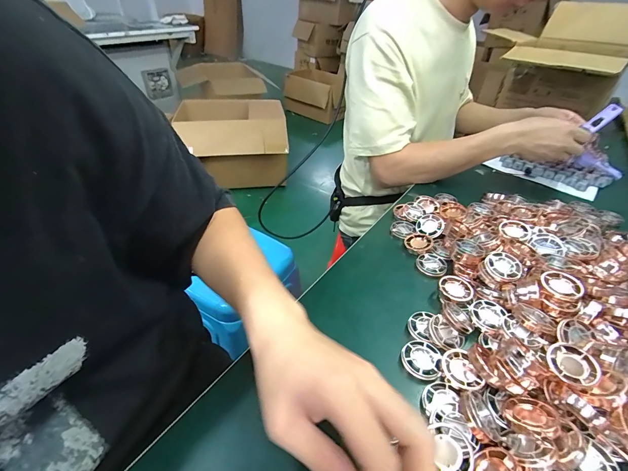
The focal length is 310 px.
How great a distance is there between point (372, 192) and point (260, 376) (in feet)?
2.017

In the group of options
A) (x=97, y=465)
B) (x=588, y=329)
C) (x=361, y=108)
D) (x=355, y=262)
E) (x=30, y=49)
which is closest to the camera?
(x=30, y=49)

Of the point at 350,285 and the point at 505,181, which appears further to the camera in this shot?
the point at 505,181

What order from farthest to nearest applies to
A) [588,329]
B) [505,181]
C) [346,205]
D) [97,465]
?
[346,205] → [505,181] → [588,329] → [97,465]

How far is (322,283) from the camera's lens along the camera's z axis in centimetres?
38.4

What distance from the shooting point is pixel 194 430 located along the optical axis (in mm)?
246

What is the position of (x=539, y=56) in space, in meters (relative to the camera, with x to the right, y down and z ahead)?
(0.618, -0.491, 0.835)

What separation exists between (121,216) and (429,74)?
60.6 cm

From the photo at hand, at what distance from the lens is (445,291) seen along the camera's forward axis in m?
0.371

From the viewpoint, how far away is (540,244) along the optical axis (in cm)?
40.6

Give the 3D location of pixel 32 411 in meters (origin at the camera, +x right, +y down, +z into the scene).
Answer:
(-0.214, 0.134, 0.233)

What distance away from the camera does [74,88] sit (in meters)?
0.174

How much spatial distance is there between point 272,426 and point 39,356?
0.160 metres

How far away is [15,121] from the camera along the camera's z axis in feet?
0.504

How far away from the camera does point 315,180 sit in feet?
7.194

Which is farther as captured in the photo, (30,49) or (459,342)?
(459,342)

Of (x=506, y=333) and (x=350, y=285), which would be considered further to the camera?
(x=350, y=285)

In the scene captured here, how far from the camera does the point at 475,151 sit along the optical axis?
56.3 centimetres

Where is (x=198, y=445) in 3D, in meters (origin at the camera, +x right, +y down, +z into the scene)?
(-0.090, 0.164, 0.238)

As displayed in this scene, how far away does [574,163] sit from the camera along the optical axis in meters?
0.663

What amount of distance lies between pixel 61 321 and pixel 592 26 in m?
1.438

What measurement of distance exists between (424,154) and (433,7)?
11.08 inches

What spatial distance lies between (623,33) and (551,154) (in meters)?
0.714
